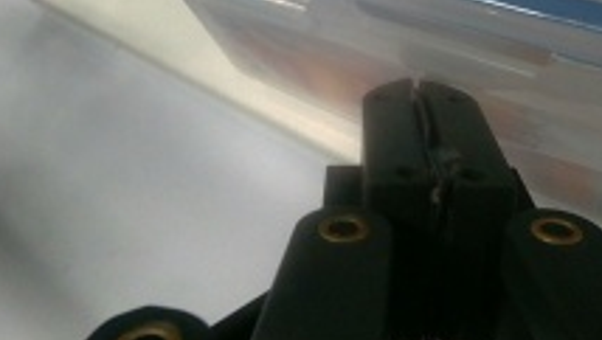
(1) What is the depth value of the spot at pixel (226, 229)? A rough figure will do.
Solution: The depth is 18 centimeters.
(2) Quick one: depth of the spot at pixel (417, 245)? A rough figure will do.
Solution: About 8 centimeters from the camera.
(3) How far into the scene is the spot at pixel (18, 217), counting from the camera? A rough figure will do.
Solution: Approximately 21 centimeters.
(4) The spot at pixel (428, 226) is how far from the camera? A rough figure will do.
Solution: 8 centimeters.
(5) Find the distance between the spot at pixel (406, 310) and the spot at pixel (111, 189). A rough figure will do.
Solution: I get 14 centimeters.
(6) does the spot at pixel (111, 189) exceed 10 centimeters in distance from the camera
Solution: yes
